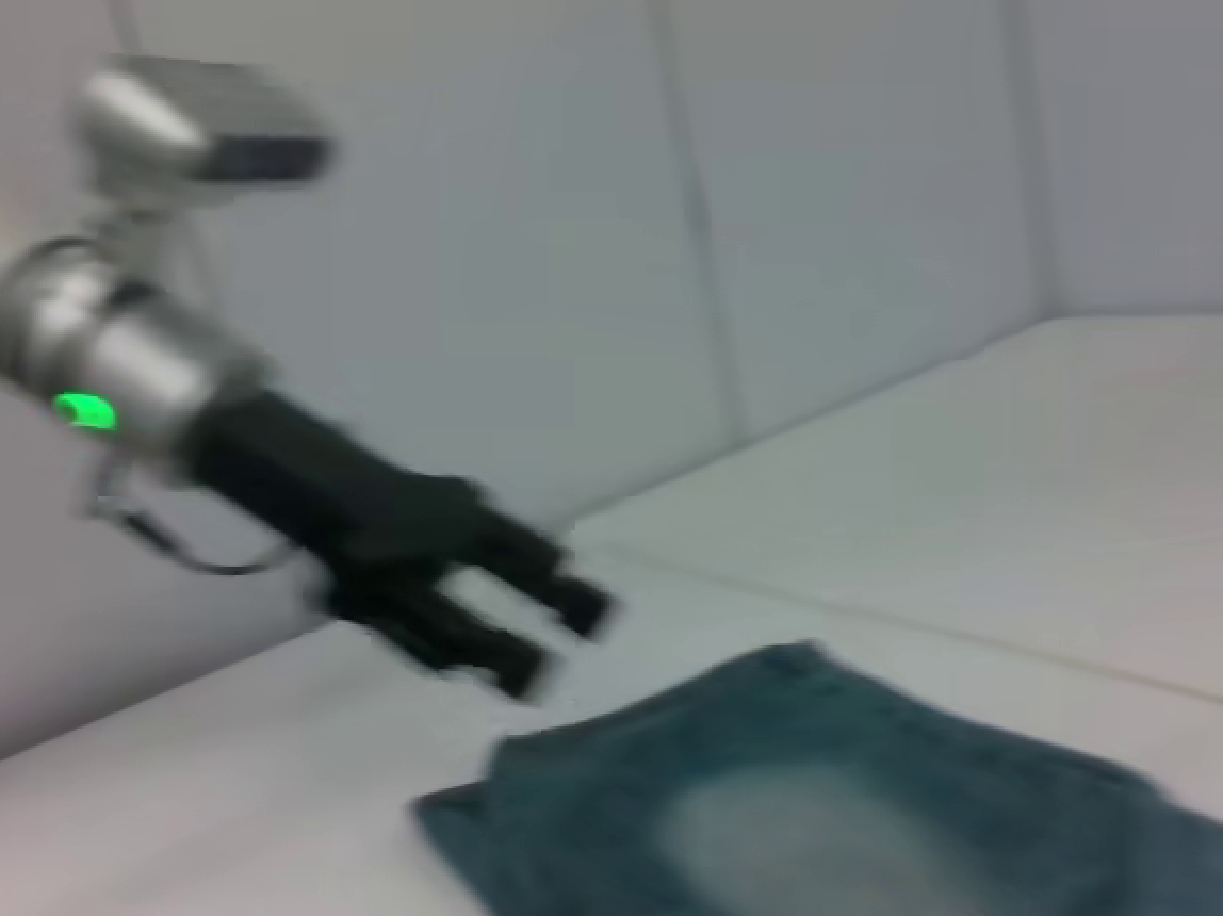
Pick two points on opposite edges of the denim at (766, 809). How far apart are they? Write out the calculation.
Real size ≈ 31.9 cm
Endpoints: (416, 809), (1179, 809)
Size in pixels = 1179 - 416 = 763 px
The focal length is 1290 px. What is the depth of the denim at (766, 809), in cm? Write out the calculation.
Depth = focal length · real size / size in pixels = 1290 · 31.9 / 763 = 53.9 cm
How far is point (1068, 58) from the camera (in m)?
1.080
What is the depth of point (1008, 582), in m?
0.690
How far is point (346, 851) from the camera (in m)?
0.587
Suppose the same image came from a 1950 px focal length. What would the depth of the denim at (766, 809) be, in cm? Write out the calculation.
Depth = focal length · real size / size in pixels = 1950 · 31.9 / 763 = 81.5 cm
